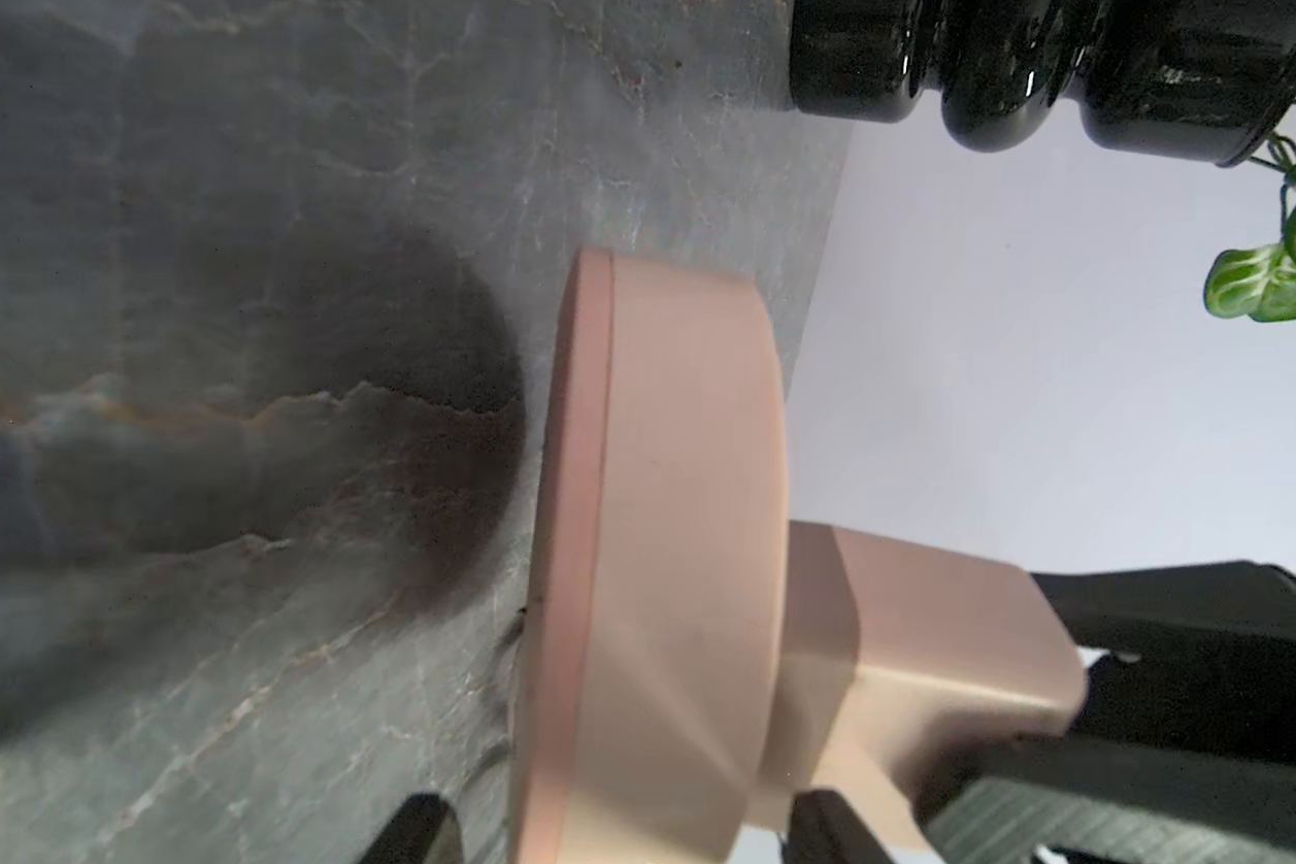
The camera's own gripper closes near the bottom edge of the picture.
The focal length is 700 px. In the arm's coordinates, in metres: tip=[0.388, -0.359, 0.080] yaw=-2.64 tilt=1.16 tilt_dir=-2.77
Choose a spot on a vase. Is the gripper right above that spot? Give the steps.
Vase: pixel (1019, 8)
Spot straight below the gripper: (292, 682)
Offset right in the image ≈ 0.294 m
Offset up in the image ≈ 0.075 m
Image right, in the arm's axes = (cos(yaw), sin(yaw)) = (cos(-2.64), sin(-2.64)) = (-0.877, -0.481)
Image up, in the arm's axes = (-sin(yaw), cos(yaw)) = (0.481, -0.877)
Move = offset right * image right + offset up * image up = 0.294 * (-0.877, -0.481) + 0.075 * (0.481, -0.877) = (-0.222, -0.207) m
New position = tip + move = (0.388, -0.359) + (-0.222, -0.207) = (0.166, -0.566) m
Distance to move = sqrt((-0.222)^2 + (-0.207)^2) = 0.304 m
Lined up (within 0.02 m)? 0.304 >= 0.02, so no
